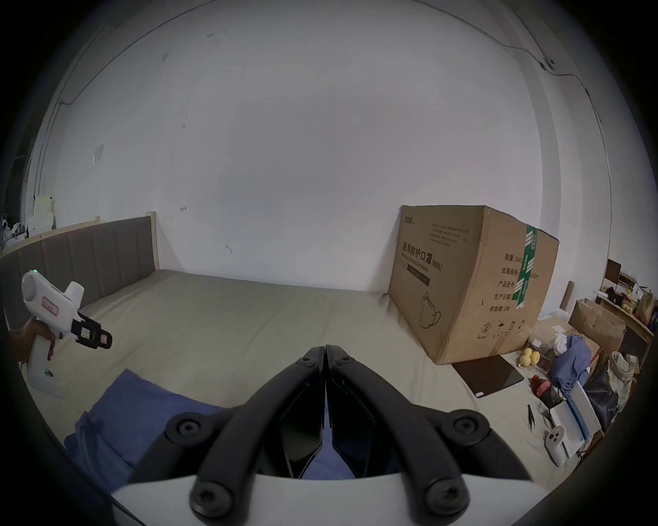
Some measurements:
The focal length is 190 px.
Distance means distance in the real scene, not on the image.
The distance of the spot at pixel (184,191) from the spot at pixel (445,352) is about 58.3 in.
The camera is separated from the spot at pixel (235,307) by 29.0 in.
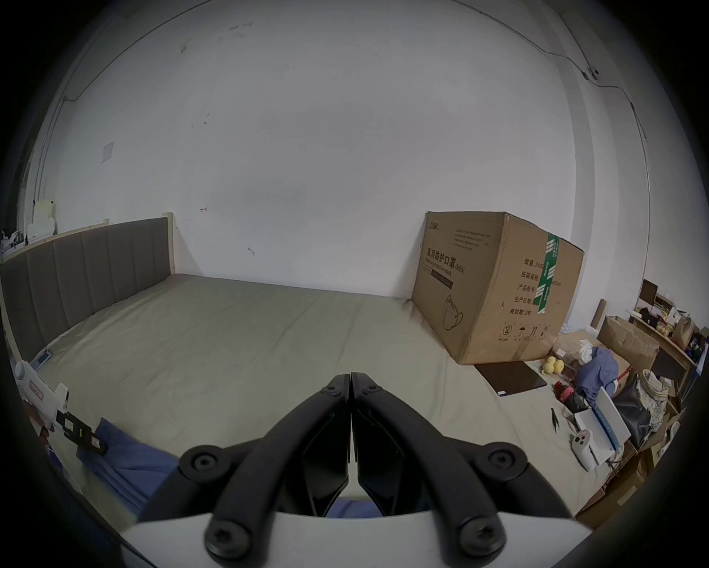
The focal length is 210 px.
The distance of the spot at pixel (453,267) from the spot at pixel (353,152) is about 29.1 in.
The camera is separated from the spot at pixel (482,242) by 22.6 in.
